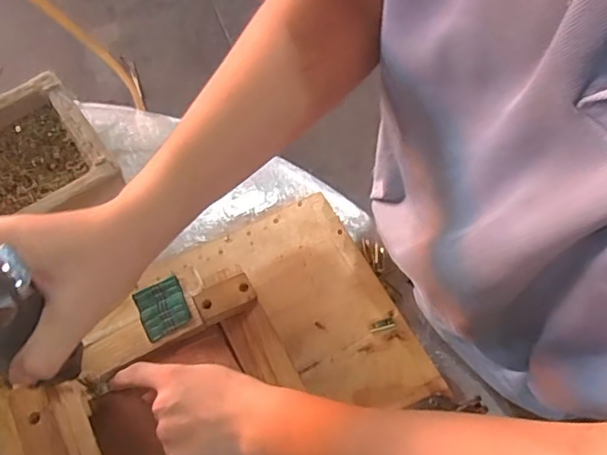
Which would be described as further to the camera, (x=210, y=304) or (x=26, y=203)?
(x=26, y=203)

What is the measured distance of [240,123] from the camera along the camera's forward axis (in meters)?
0.354

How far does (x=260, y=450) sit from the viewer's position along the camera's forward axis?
391mm

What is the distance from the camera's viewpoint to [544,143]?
0.242 meters

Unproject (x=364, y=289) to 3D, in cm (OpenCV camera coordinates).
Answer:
(6.7, 6.8, 60.3)

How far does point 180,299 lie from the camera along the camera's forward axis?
0.522 m

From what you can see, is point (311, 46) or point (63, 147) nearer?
point (311, 46)

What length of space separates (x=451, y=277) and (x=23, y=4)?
187.8cm

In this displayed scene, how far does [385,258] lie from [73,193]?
1.160 ft

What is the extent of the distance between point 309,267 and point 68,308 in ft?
1.112

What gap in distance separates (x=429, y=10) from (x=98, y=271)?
9.17 inches

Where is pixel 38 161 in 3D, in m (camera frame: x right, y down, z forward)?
(-0.314, -0.078, 0.616)

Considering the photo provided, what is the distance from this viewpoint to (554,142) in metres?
0.235

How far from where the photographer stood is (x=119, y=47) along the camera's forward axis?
1.773m

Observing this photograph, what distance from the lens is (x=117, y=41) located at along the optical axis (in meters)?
1.784

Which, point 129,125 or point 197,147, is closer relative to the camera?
point 197,147

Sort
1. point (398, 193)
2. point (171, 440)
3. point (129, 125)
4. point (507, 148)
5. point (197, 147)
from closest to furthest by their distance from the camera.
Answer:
1. point (507, 148)
2. point (197, 147)
3. point (171, 440)
4. point (398, 193)
5. point (129, 125)

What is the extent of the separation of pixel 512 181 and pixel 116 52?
5.739 feet

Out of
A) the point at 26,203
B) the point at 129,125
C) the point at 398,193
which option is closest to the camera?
the point at 398,193

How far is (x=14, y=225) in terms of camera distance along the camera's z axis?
304mm

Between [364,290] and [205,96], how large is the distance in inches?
12.50

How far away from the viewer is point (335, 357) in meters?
0.568

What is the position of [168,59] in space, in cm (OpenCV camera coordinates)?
(-46.3, -57.6, 182.7)
